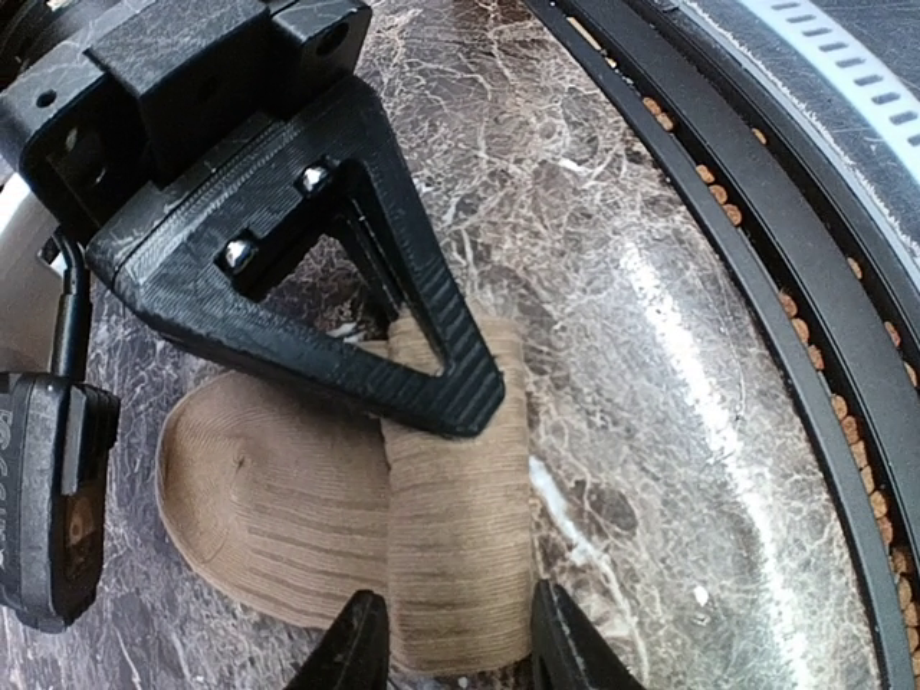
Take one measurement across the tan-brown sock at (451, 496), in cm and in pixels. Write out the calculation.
Physical size ≈ 3.1 cm
Edges: (391, 499), (527, 494)
Size in the image = √((527 − 391)² + (499 − 494)²) = 136 px
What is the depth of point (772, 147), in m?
0.137
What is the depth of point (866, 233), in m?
0.113
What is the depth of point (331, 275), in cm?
16.5
